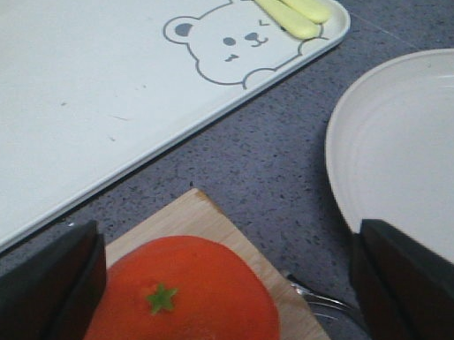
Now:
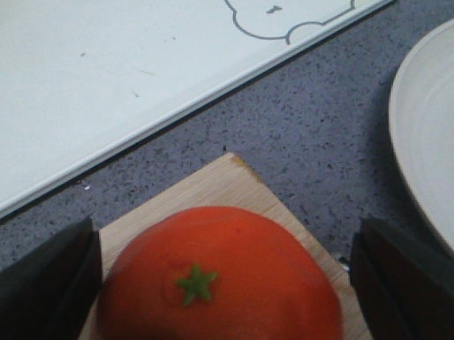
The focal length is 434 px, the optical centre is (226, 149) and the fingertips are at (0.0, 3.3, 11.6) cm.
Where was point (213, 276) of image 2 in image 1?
[174, 291]
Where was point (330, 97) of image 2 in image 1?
[282, 135]
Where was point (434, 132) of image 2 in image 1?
[367, 162]
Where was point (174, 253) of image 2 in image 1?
[144, 274]
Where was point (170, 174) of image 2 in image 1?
[144, 209]
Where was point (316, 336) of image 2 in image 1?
[254, 334]
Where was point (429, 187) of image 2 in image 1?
[363, 211]
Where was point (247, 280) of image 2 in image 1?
[200, 293]
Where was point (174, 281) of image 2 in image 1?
[144, 296]
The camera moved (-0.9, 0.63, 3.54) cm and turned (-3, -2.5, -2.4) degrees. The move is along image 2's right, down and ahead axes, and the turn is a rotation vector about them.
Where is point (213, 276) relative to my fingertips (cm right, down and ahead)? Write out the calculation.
In image 1: (174, 291)
Lens distortion: small
Without the rotation = (174, 291) rotated by (3, 2.5, 2.4) degrees = (188, 264)
Shift in x = 188 − 213 = -25 px
Pixels from centre = 188 − 226 = -38 px
Depth = (focal length × move right − pixels from centre × move ahead) / shift = (434 × (-0.9) − (-38) × 3.54) / (-25) = (-390.6 − (-134.52)) / (-25) = -256.08 / (-25) = 10.2 cm
Right of the camera = (x − centre x) × depth / focal length = (213 − 226) × 10.2 / 434 = -0.3 cm
Down from the camera = (y − centre y) × depth / focal length = (276 − 149) × 10.2 / 434 = 3.0 cm
From the fingertips = (right, down, depth) − fingertips = (-0.3, 3.0, 10.2) − (0.0, 3.3, 11.6) = (-0.3, -0.3, -1.4) cm
Would closing now pinch that exact spot? yes
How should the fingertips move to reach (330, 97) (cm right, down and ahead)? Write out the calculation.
In image 1: (282, 135)
Lens distortion: small
Without the rotation = (282, 135) rotated by (3, 2.5, 2.4) degrees = (303, 115)
Shift in x = 303 − 330 = -27 px
Pixels from centre = 303 − 226 = 77 px
Depth = (focal length × move right − pixels from centre × move ahead) / shift = (434 × (-0.9) − 77 × 3.54) / (-27) = (-390.6 − 272.58) / (-27) = -663.18 / (-27) = 24.6 cm
Right of the camera = (x − centre x) × depth / focal length = (330 − 226) × 24.6 / 434 = 5.9 cm
Down from the camera = (y − centre y) × depth / focal length = (97 − 149) × 24.6 / 434 = -2.9 cm
From the fingertips = (right, down, depth) − fingertips = (5.9, -2.9, 24.6) − (0.0, 3.3, 11.6) = (5.9, -6.2, 13.0) cm
Would closing now pinch that exact spot? no
